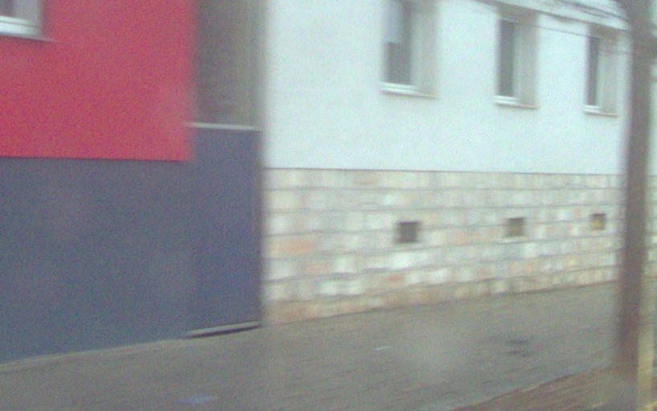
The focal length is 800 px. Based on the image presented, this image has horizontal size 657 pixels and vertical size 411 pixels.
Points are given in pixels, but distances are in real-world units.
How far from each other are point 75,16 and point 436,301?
511 cm

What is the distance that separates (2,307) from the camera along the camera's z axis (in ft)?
18.0

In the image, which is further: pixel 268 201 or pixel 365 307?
pixel 365 307

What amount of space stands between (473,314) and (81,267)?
14.7ft

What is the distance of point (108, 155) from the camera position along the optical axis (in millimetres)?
6102

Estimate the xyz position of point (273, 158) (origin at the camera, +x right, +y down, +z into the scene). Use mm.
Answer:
(-531, -421, 7478)

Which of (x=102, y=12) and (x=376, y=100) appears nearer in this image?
(x=102, y=12)

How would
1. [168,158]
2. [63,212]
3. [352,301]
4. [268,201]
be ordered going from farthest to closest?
[352,301] > [268,201] > [168,158] > [63,212]

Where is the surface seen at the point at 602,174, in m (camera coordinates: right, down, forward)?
(3.64, -0.40, 11.46)

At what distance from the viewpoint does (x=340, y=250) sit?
8089 mm

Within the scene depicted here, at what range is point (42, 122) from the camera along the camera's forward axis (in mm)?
5633

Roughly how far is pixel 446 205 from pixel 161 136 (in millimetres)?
3887

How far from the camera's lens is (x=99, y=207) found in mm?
6052

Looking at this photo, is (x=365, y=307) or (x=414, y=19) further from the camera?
(x=414, y=19)

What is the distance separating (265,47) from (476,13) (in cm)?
309

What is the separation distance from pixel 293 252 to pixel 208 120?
170 cm

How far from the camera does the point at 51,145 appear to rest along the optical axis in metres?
5.70

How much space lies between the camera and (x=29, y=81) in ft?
18.2

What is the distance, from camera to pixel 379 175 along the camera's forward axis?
27.7ft

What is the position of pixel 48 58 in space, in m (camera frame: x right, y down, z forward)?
(-2.05, -1.04, 5.63)

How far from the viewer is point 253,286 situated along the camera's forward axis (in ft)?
24.4

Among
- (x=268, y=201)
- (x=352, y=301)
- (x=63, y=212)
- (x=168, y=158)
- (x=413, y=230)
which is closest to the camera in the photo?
(x=63, y=212)

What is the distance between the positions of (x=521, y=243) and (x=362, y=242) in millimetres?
2748
